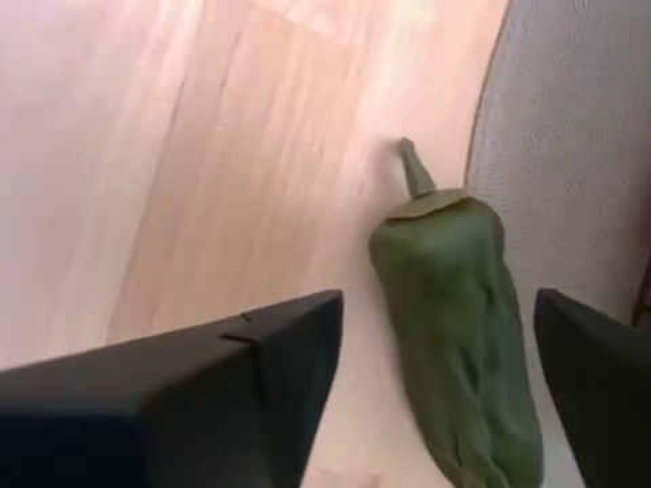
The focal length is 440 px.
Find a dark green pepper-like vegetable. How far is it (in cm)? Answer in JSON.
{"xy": [461, 330], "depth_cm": 12.3}
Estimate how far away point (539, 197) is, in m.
0.155
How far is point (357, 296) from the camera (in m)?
0.137
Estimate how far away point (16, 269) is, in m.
0.106
